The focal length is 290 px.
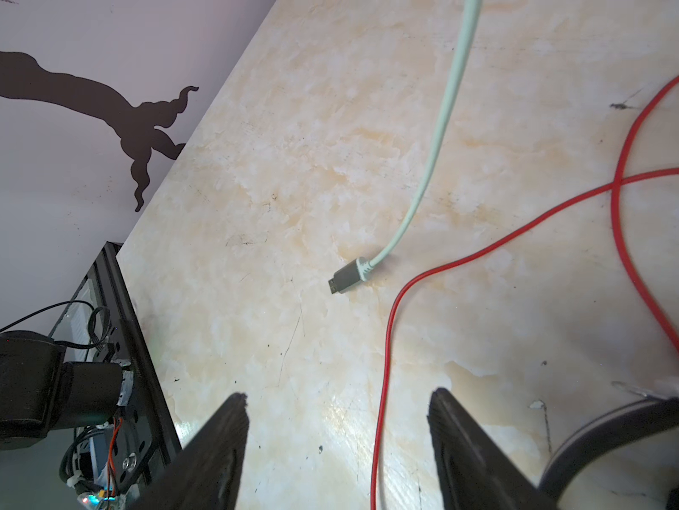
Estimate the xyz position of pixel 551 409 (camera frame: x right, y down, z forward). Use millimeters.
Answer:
(113, 76, 157)

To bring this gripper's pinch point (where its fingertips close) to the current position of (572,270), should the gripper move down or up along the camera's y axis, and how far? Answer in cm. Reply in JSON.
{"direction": "up", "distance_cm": 3.8}

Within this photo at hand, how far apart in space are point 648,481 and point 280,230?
292mm

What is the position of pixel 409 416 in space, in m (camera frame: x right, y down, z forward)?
(0.045, 0.098, 0.192)

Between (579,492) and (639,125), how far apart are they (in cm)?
19.2

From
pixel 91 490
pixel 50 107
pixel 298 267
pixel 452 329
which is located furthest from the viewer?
pixel 50 107

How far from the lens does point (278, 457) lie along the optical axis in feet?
0.759

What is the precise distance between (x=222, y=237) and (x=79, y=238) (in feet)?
1.217

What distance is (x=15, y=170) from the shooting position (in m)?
0.428

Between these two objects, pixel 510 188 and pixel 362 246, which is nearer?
pixel 510 188

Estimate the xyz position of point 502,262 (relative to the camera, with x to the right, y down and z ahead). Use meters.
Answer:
(0.107, 0.004, 0.189)

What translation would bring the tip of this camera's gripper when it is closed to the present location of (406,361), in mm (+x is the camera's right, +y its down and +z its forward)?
(48, 23, 106)

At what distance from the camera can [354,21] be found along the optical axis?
352 millimetres

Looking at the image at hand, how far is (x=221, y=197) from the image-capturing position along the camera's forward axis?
0.387 m

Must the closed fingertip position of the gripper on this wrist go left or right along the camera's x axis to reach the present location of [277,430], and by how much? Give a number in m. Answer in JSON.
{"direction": "left", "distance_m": 0.049}

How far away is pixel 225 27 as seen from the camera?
0.518 meters

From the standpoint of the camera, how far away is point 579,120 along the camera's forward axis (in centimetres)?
18.9

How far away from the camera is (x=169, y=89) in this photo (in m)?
0.507

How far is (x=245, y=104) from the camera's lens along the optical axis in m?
0.430

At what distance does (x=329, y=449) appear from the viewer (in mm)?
213

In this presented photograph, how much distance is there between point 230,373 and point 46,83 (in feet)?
1.617

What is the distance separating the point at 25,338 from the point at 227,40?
533 millimetres

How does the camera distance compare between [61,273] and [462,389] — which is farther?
[61,273]

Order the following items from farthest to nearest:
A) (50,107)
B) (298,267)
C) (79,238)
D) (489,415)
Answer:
(79,238)
(50,107)
(298,267)
(489,415)

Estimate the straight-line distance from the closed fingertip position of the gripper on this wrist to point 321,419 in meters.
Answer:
0.144

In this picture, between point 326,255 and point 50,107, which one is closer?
point 326,255

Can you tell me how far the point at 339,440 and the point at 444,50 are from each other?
32.6cm
